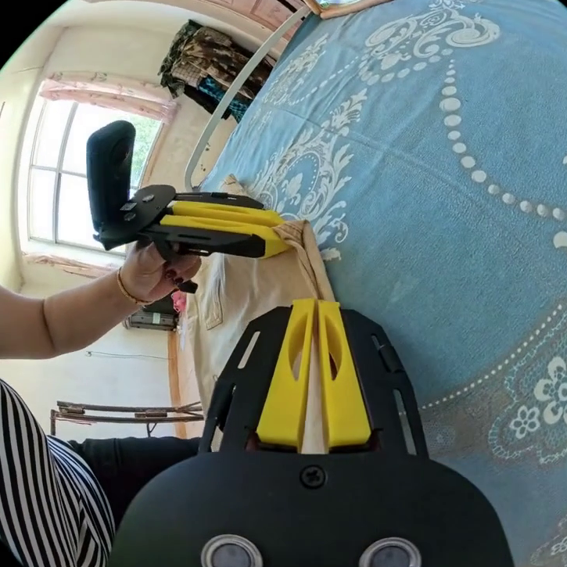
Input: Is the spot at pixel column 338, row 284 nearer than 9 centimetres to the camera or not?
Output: No
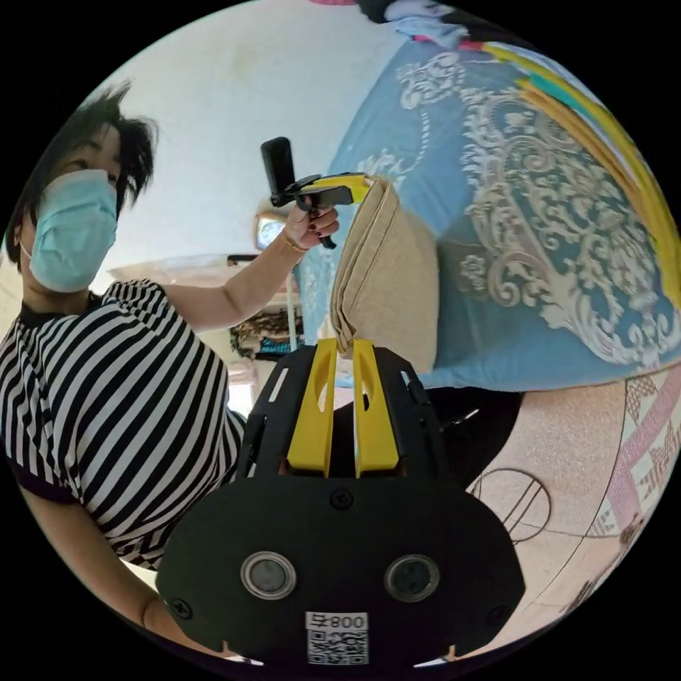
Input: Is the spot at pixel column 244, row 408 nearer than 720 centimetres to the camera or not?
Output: Yes
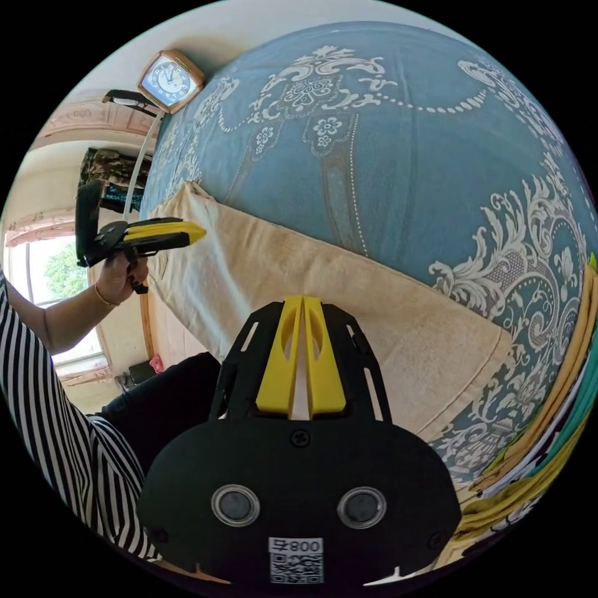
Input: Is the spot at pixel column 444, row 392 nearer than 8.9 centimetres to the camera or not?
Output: No
